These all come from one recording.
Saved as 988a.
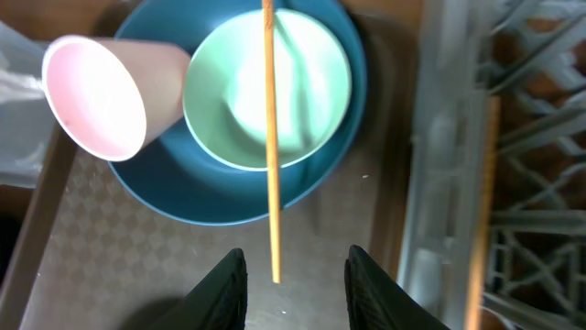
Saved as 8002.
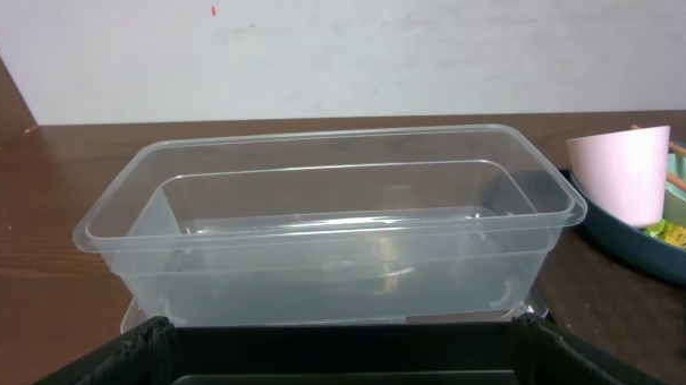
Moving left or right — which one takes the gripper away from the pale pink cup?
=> left
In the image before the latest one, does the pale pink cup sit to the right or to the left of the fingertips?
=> left
